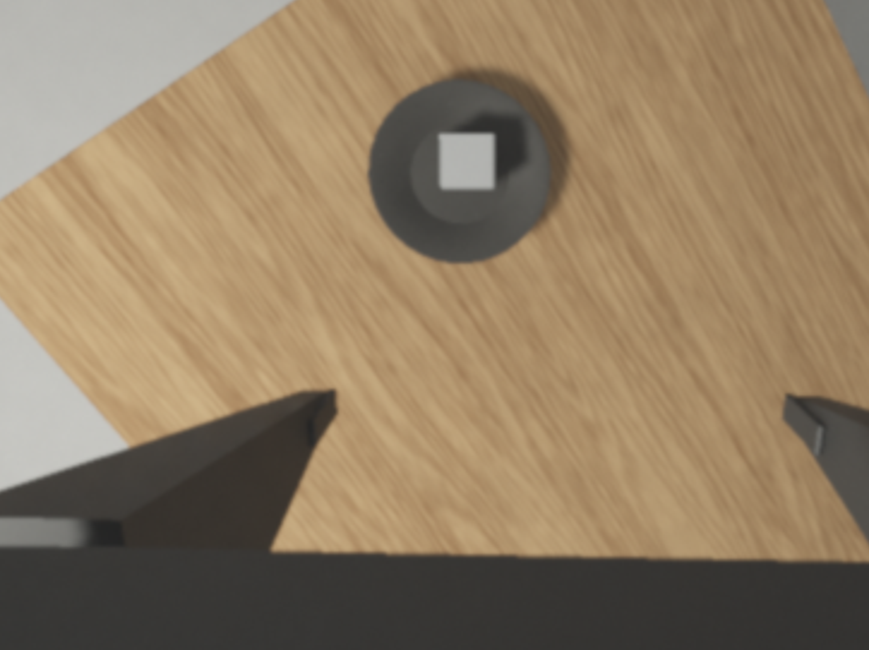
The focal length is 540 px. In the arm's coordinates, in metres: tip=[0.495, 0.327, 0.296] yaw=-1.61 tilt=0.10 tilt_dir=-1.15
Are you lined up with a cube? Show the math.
Cube: pixel (466, 161)
Spot straight below the gripper: (491, 230)
Error right in the picture: about -0.019 m
Error up in the picture: about 0.054 m
Picture right, in the arm's axes = (cos(yaw), sin(yaw)) = (cos(-1.61), sin(-1.61)) = (-0.039, -0.999)
Picture up, in the arm's axes = (-sin(yaw), cos(yaw)) = (0.999, -0.039)
Move = error right * picture right + error up * picture up = -0.019 * (-0.039, -0.999) + 0.054 * (0.999, -0.039) = (0.055, 0.017) m
Target = tip + move = (0.495, 0.327) + (0.055, 0.017) = (0.550, 0.344) m
Length of the move = sqrt(0.055^2 + 0.017^2) = 0.058 m
Lined up (within 0.02 m)? 0.058 >= 0.02, so no
